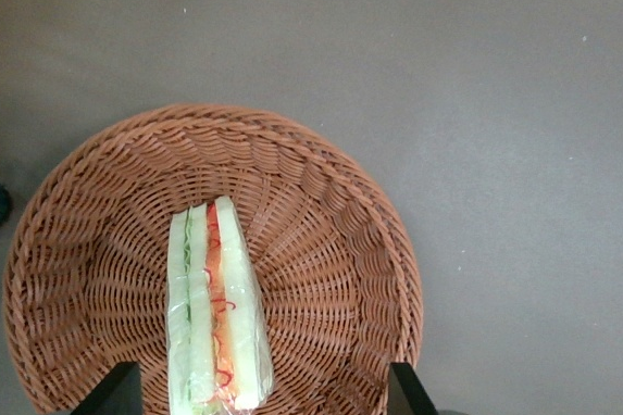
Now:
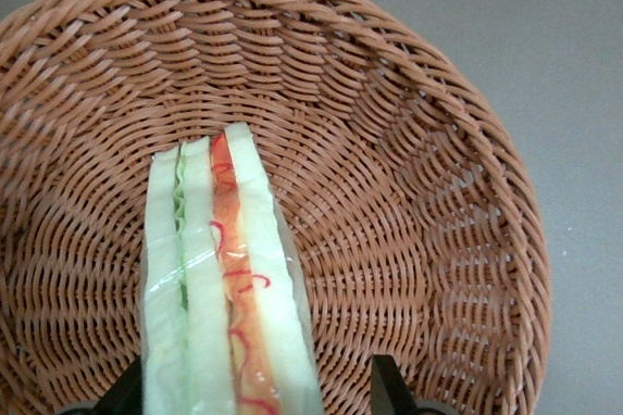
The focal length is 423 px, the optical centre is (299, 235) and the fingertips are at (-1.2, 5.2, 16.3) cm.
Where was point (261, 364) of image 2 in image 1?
[226, 353]
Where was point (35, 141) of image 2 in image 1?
[98, 207]
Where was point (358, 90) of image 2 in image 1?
[301, 171]
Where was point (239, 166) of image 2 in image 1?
[223, 230]
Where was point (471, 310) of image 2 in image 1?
[380, 311]
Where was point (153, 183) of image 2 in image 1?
[172, 238]
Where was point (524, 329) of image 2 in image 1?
[403, 327]
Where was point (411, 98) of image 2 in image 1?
[332, 181]
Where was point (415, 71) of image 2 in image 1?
[330, 170]
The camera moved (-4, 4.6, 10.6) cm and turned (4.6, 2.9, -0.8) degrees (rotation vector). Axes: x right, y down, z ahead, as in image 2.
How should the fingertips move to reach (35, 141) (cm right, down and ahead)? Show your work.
In image 1: (98, 207)
Lens distortion: small
Without the rotation = (98, 207) rotated by (-4.6, -2.9, 0.8) degrees = (72, 238)
Shift in y = 238 - 141 = 97 px
Pixels from centre = 238 - 235 = 3 px
Depth = (focal length · move down - pixels from centre · move ahead) / shift = (423 · 4.6 - 3 · 10.6) / 97 = (1945.8 - 31.8) / 97 = 1914 / 97 = 19.7 cm
Right of the camera = (x - centre x) · depth / focal length = (35 - 299) · 19.7 / 423 = -12.3 cm
Down from the camera = (y - centre y) · depth / focal length = (141 - 235) · 19.7 / 423 = -4.4 cm
Offset = (right, down, depth) - fingertips = (-12.3, -4.4, 19.7) - (-1.2, 5.2, 16.3) = (-11.1, -9.6, 3.4) cm
Between the fingers? no
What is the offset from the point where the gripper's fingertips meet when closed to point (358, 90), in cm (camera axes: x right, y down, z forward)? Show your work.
In image 1: (301, 171)
Lens distortion: small
Without the rotation = (301, 171) rotated by (-4.6, -2.9, 0.8) degrees = (280, 205)
Shift in y = 205 - 90 = 115 px
Pixels from centre = 205 - 235 = -30 px
Depth = (focal length · move down - pixels from centre · move ahead) / shift = (423 · 4.6 - (-30) · 10.6) / 115 = (1945.8 - (-318)) / 115 = 2263.8 / 115 = 19.7 cm
Right of the camera = (x - centre x) · depth / focal length = (358 - 299) · 19.7 / 423 = 2.7 cm
Down from the camera = (y - centre y) · depth / focal length = (90 - 235) · 19.7 / 423 = -6.8 cm
Offset = (right, down, depth) - fingertips = (2.7, -6.8, 19.7) - (-1.2, 5.2, 16.3) = (3.9, -12.0, 3.4) cm
Between the fingers? no
